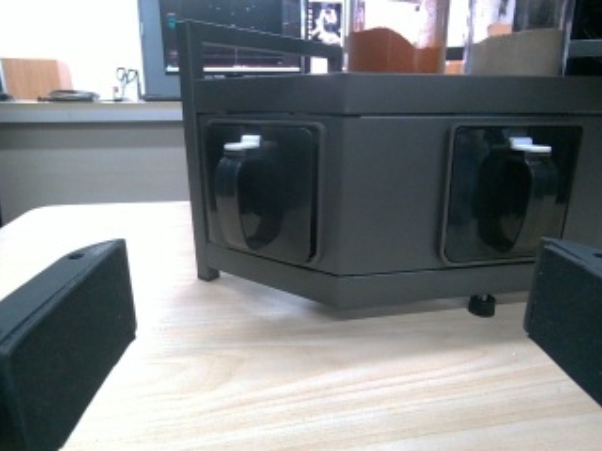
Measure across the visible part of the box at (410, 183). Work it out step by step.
True size ~ 13.6 cm
Opposite edges: (396, 301), (423, 75)
Apparent size = sqrt((423 - 396)**2 + (301 - 75)**2) = 228 px
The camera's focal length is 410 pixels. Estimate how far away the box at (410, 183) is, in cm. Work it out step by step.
Distance = focal length * true size / apparent size = 410 * 13.6 / 228 = 24.5 cm
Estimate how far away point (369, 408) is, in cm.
19.0
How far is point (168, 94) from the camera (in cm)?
185.6
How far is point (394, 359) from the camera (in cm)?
22.7
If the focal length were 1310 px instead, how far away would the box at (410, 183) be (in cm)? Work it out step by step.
Distance = focal length * true size / apparent size = 1310 * 13.6 / 228 = 78.1 cm
